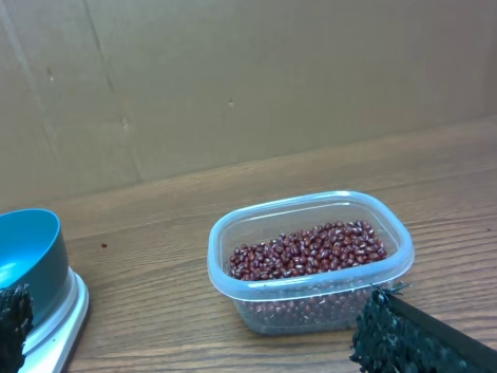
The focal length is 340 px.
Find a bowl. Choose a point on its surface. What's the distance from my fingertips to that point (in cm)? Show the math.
Where the fingertips would meet: pixel (197, 307), depth: about 9.5 cm
Bowl: pixel (305, 303), depth: about 25.4 cm
Ahead = object depth - fingertip depth = 25.4 - 9.5 = 15.9 cm
Right of the fingertips: about 8.0 cm
Down from the fingertips: about 5.6 cm
Straight-line distance = sqrt(ahead^2 + right^2 + down^2) = sqrt(15.9^2 + 8.0^2 + 5.6^2) = 18.7 cm
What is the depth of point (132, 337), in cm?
32.4
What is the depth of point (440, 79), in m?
0.549
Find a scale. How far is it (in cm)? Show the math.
Position in the image: (52, 336)
Edges: (42, 319), (77, 334)
Span in pixels = sqrt((77 - 42)^2 + (334 - 319)^2) = 38 px
Real span: about 3.6 cm
Distance = focal length * real span / span in pixels = 340 * 3.6 / 38 = 32.2 cm
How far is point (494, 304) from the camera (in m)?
0.268
